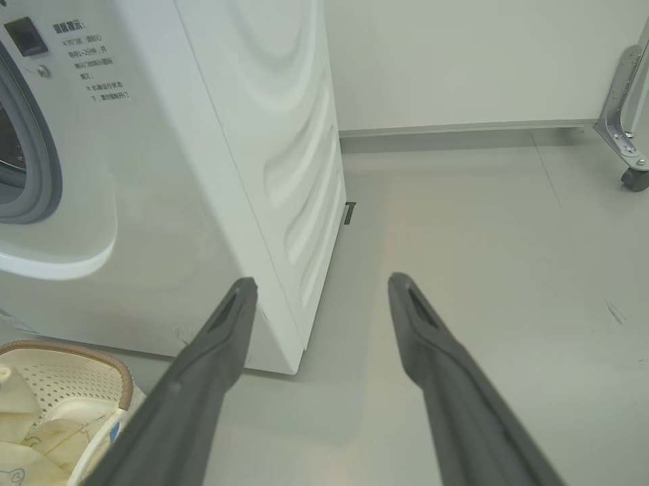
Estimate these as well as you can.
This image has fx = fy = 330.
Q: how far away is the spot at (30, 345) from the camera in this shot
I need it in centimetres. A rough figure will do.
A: 44 centimetres.
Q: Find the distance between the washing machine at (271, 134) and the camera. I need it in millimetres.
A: 341 millimetres.
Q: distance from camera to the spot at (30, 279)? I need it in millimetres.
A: 419 millimetres.
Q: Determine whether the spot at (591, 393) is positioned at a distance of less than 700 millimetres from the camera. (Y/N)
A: Y.
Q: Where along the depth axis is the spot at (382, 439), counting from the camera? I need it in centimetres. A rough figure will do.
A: 42 centimetres.
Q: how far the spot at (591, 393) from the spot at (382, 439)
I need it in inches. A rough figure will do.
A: 11 inches.
